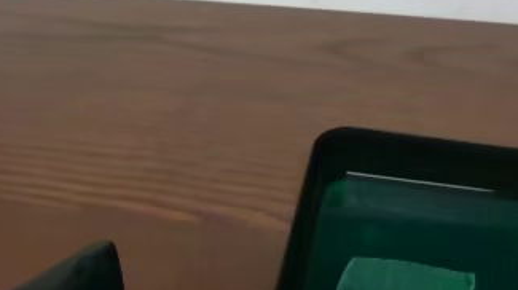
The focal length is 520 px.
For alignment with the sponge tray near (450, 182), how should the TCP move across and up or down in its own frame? 3.3 in to the right, 5.5 in down
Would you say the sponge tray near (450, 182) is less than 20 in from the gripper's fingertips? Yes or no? yes
